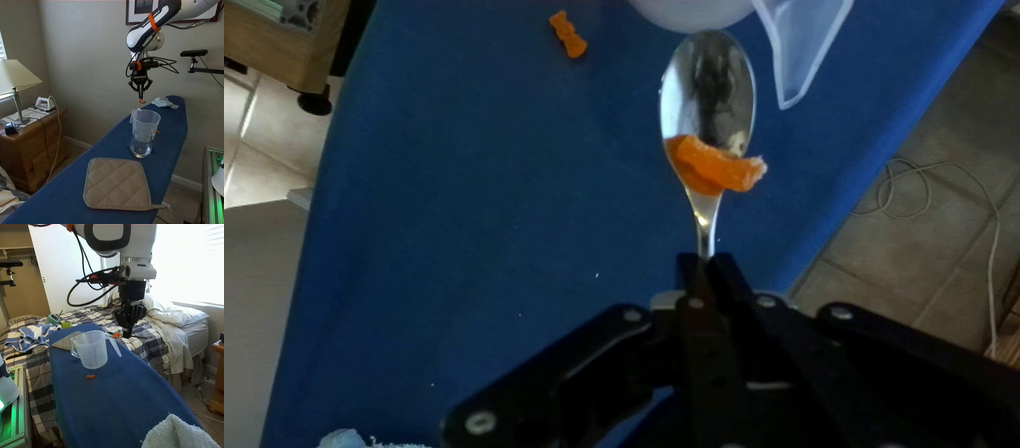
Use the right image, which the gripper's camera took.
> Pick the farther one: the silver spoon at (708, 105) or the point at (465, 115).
The point at (465, 115).
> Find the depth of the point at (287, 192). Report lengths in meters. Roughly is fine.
1.29 meters.
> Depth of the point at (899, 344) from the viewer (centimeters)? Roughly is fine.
11 centimeters.
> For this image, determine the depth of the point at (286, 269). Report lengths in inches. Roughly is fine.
38 inches.
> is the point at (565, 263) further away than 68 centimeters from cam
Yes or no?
No.
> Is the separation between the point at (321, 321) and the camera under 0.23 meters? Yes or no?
No.
